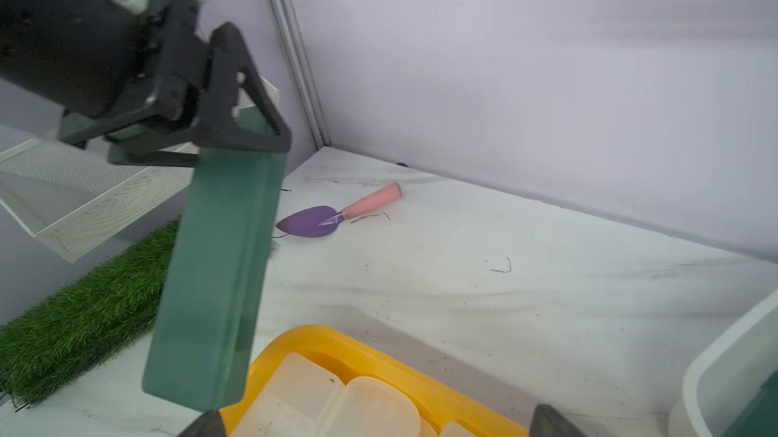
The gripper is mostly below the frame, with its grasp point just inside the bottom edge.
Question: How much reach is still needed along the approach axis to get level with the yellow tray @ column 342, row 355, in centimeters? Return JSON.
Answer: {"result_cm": 16.5}

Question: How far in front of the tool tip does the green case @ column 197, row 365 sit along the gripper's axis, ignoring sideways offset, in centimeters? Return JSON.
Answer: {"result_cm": 8.5}

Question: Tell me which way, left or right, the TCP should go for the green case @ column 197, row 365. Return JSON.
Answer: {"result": "left"}

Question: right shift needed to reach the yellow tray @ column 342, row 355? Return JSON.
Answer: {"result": false}

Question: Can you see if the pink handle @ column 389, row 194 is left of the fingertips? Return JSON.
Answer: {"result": false}

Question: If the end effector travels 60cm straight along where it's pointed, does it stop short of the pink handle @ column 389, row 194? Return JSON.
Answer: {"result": false}

